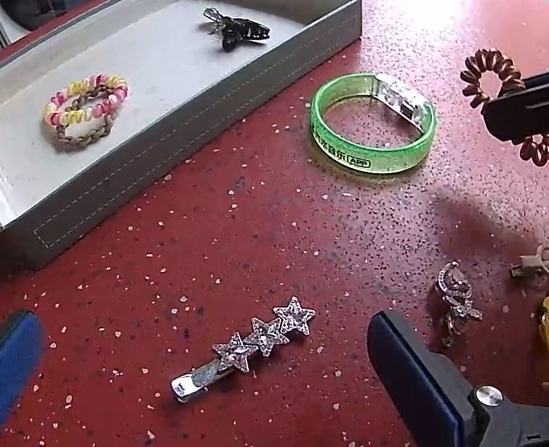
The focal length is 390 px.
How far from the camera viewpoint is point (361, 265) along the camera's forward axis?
172 mm

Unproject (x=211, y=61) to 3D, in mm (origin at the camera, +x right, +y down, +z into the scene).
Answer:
(-45, -121, 272)

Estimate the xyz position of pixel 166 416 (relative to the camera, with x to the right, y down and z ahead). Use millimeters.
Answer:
(-39, 76, 136)

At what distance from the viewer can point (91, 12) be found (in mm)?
301

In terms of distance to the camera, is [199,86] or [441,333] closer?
[441,333]

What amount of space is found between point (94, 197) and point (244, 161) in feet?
0.27

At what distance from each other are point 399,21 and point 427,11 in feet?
0.15

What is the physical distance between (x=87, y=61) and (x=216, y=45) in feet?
0.40

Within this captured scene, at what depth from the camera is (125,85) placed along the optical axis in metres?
0.25

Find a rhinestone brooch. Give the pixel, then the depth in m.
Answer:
(454, 302), 0.146 m

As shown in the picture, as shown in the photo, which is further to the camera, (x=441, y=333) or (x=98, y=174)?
(x=98, y=174)

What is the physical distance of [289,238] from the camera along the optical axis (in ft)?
0.60

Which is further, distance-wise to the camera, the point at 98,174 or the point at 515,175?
the point at 515,175

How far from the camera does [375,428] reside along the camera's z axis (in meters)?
0.13

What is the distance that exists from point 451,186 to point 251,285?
0.12m

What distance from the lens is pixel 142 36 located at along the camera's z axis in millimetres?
314

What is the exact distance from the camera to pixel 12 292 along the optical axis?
0.554ft

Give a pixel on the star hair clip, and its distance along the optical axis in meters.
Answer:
(243, 347), 0.150 meters

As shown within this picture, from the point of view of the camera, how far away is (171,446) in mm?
129
